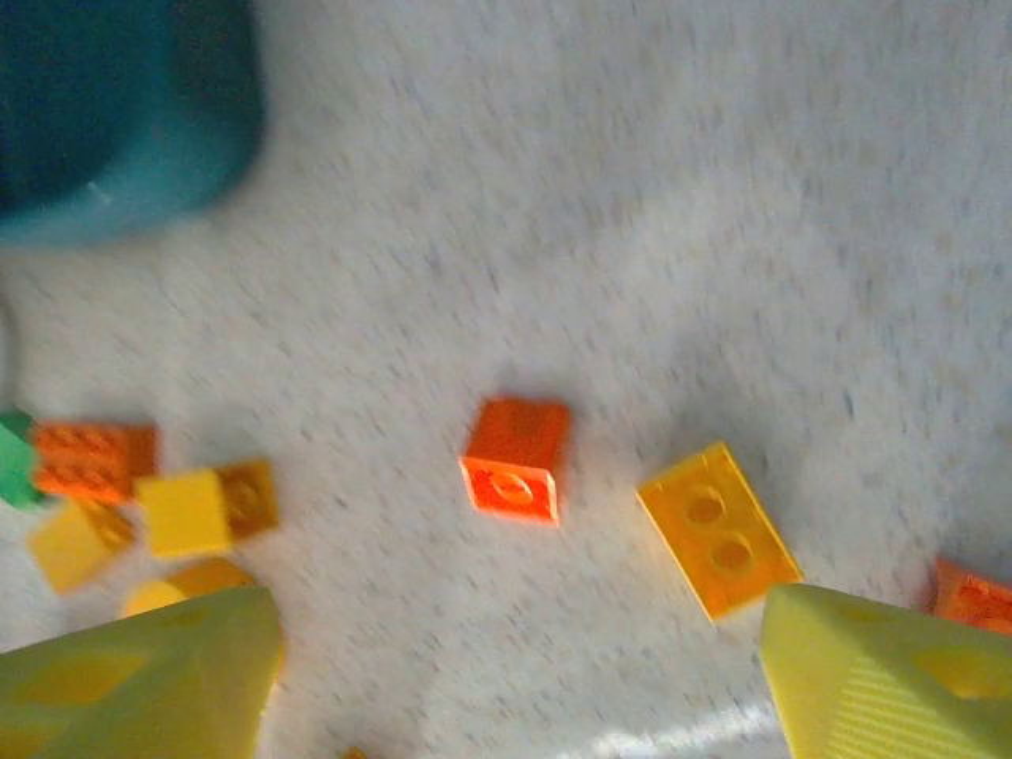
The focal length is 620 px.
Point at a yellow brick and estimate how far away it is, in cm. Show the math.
Position in the image: (720, 527)
Endpoints: (678, 465), (758, 600)
Size in pixels = √((758 - 678)² + (600 - 465)²) = 157 px
Physical size ≈ 4.8 cm
Distance from the camera = focal length × physical size / size in pixels = 620 × 4.8 / 157 = 19.0 cm
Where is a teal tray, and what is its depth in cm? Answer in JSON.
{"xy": [119, 111], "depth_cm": 26.9}
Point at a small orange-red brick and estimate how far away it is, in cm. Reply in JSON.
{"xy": [517, 456], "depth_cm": 20.2}
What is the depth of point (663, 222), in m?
0.214
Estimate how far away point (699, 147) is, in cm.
20.9
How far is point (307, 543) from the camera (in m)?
0.258
